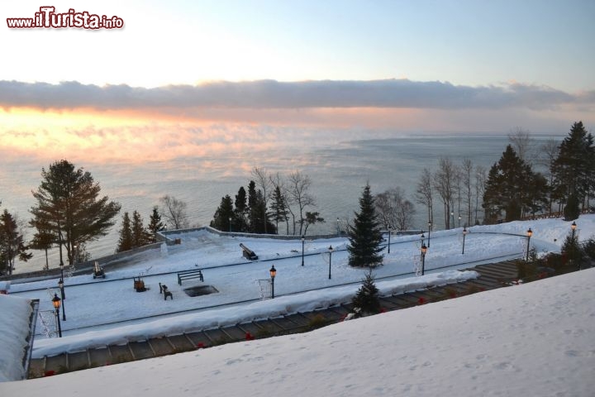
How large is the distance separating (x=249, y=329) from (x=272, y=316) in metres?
1.18

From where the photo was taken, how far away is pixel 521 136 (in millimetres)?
55500

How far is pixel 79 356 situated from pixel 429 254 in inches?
778

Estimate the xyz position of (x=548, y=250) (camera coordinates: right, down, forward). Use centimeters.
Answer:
(1551, 319, 2569)

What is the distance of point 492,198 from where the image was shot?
4644 cm

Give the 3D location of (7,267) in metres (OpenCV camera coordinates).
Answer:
(-30.88, 7.34, 44.16)

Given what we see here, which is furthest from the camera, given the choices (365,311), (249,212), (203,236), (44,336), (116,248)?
(116,248)

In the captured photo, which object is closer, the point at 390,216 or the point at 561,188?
the point at 561,188

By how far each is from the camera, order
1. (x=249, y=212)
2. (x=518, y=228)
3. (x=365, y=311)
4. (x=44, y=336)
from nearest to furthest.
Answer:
1. (x=365, y=311)
2. (x=44, y=336)
3. (x=518, y=228)
4. (x=249, y=212)

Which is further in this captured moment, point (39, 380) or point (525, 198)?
point (525, 198)

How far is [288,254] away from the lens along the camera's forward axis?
26.8m

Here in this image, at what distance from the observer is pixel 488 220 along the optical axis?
47594 millimetres

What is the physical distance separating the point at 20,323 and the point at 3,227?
148 ft

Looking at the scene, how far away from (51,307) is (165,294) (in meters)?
5.02

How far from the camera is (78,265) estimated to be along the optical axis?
29719 mm

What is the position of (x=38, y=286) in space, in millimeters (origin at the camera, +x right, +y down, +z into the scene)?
(-13772, 4679, 22078)

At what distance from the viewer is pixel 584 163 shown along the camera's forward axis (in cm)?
4088

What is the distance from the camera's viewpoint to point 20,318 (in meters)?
8.94

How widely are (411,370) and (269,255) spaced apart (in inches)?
802

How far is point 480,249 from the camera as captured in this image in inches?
1011

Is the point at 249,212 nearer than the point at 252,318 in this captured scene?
No

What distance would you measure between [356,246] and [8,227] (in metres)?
40.2

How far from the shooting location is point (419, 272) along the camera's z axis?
22094 mm
